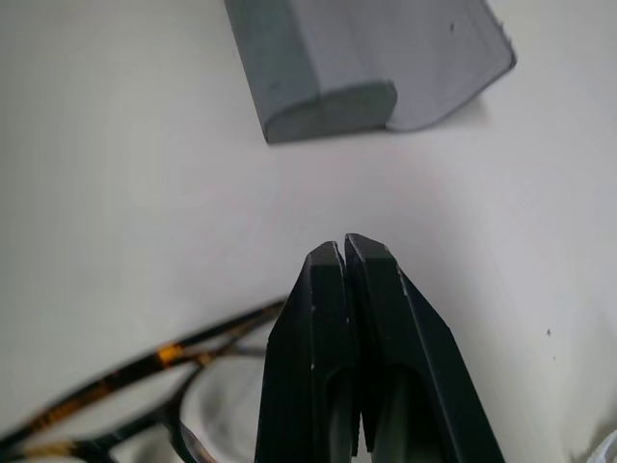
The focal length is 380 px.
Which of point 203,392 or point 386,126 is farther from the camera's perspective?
point 386,126

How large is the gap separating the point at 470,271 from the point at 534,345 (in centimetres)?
4.4

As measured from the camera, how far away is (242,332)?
13.1 centimetres

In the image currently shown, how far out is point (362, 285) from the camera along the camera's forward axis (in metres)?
0.072

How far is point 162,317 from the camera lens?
0.126m

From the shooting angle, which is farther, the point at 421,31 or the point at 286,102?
the point at 421,31

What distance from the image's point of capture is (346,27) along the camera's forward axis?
19.6cm

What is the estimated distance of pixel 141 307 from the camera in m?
0.125

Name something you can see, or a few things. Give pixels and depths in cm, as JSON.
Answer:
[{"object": "case", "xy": [366, 58], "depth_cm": 19.5}]

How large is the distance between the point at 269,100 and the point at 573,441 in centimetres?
18.8

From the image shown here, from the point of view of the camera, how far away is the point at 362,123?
0.578 feet

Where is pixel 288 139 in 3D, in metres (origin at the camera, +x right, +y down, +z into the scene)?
(-0.007, -0.039, 0.164)

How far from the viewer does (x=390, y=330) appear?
0.205ft

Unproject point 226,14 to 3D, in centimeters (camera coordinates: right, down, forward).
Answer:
(-3.8, -10.3, 18.0)

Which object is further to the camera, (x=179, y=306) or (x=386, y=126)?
(x=386, y=126)

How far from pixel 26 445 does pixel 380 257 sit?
10.9cm

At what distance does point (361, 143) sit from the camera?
181 millimetres
